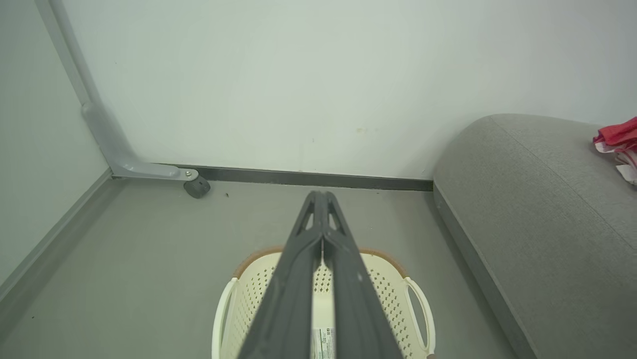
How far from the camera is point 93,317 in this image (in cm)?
43.0

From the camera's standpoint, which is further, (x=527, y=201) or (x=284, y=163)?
(x=284, y=163)

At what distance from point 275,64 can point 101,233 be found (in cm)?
56.6

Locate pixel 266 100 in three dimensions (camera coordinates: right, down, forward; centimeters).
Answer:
(-12.8, -21.9, 58.7)

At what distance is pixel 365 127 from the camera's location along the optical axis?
657 mm

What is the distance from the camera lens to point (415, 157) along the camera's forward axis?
2.437 feet

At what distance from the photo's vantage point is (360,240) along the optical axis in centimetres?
65.7

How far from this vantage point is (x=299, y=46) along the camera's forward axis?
0.513m

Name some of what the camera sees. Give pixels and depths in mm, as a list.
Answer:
- basket (255, 258): 409 mm

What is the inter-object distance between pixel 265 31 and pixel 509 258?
0.667 metres

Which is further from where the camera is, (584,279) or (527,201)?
(527,201)

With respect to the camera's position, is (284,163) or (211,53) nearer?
(211,53)

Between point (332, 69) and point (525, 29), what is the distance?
440 mm

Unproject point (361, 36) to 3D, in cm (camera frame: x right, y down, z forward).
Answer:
(8.9, -32.8, 50.8)

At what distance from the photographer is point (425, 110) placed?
0.634 meters

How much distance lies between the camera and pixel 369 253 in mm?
456

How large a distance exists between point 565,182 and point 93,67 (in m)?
0.964

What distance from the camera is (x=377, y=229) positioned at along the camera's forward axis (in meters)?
0.694
